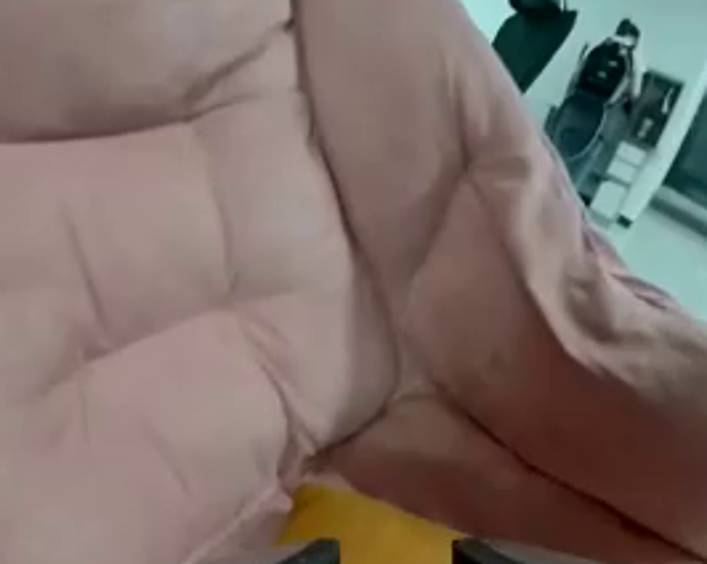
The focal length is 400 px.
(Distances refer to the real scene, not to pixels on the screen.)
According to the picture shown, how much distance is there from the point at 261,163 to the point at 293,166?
0.089 ft

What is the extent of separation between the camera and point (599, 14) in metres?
2.641

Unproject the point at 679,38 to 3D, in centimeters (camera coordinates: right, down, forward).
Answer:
(241.4, -197.9, 234.5)

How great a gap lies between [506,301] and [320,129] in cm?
21.5

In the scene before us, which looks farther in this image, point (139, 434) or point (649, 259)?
point (649, 259)

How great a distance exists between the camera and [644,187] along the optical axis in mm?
2817

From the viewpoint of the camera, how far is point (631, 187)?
270.2 cm

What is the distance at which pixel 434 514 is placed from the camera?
27.4cm

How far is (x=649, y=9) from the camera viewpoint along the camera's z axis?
2.399 metres

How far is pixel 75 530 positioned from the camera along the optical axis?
173mm

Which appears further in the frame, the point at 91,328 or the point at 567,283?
the point at 567,283

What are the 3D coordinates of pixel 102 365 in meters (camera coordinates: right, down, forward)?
(-0.161, 0.049, 0.234)

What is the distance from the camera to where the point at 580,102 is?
2.323 metres

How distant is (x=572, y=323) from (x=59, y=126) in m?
0.370

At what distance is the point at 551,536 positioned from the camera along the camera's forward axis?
9.88 inches

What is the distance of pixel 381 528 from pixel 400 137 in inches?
11.57

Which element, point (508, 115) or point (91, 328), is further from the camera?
point (508, 115)

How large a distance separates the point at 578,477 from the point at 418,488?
0.130 metres

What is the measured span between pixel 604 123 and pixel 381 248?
2780 millimetres

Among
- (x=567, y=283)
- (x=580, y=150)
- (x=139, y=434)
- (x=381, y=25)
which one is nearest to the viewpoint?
(x=139, y=434)

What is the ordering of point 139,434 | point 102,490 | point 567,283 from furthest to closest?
point 567,283 → point 139,434 → point 102,490

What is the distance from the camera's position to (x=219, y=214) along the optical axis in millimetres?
292

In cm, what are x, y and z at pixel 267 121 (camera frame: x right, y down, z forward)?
(-7.0, -13.1, 32.0)
